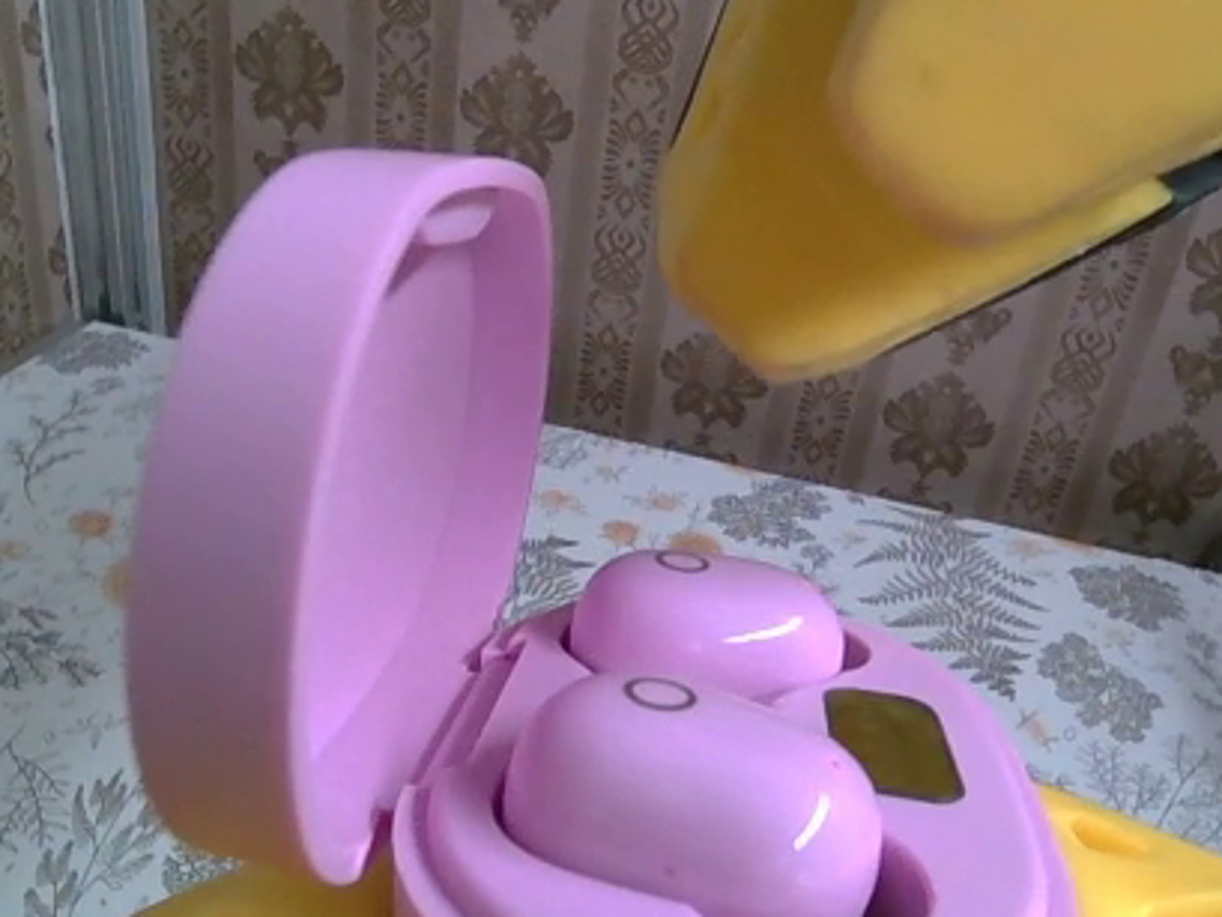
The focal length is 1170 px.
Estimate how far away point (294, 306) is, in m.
0.060
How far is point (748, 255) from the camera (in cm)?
10.7
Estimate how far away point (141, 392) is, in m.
0.648
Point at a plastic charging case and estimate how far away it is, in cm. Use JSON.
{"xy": [345, 664], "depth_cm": 7.6}
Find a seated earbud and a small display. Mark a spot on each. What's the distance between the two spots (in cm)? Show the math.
Seated earbud: pixel (649, 784), depth: about 6.6 cm
Small display: pixel (894, 739), depth: about 8.3 cm
Offset in the image plane: about 1.7 cm
Depth offset = 8.3 - 6.6 = 1.7 cm
Distance = sqrt(offset in the image plane^2 + depth offset^2) = sqrt(1.7^2 + 1.7^2) = 2.4 cm
